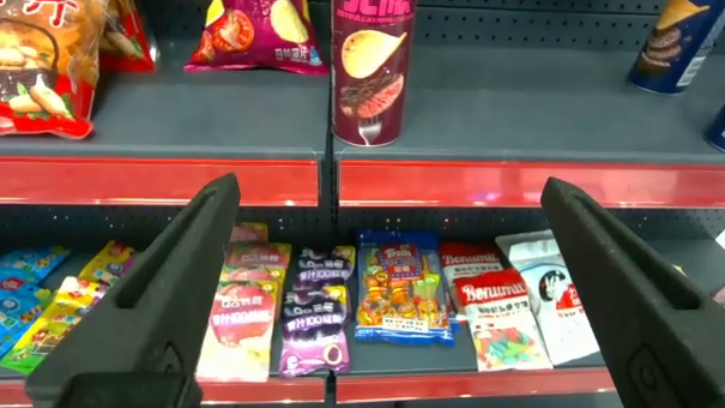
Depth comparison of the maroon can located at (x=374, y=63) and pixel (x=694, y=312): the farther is the maroon can located at (x=374, y=63).
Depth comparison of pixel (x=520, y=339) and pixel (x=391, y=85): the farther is pixel (x=520, y=339).
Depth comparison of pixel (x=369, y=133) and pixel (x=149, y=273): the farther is pixel (x=369, y=133).
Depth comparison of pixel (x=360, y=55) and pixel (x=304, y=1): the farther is pixel (x=304, y=1).
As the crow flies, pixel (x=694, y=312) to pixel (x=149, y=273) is 113 mm.
